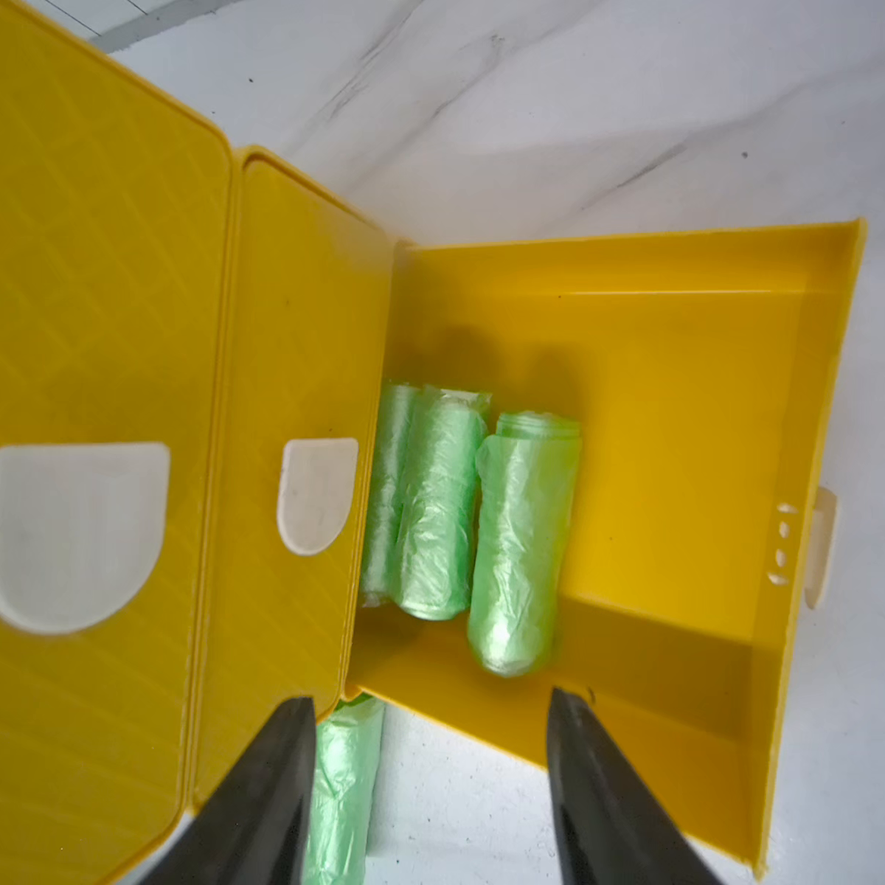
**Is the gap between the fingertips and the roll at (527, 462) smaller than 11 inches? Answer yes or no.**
yes

